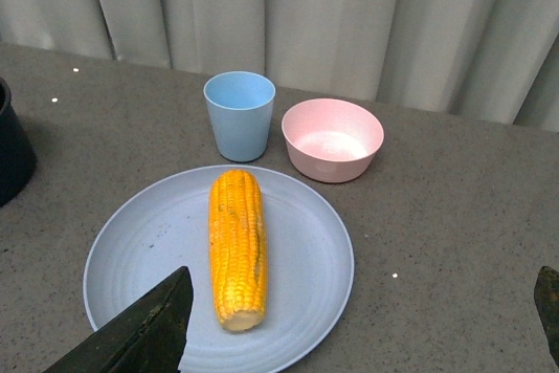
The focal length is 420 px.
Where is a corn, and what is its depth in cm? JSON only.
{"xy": [239, 242], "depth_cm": 34.7}
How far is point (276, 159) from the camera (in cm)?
50.2
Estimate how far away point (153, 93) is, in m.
0.575
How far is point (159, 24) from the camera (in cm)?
58.9
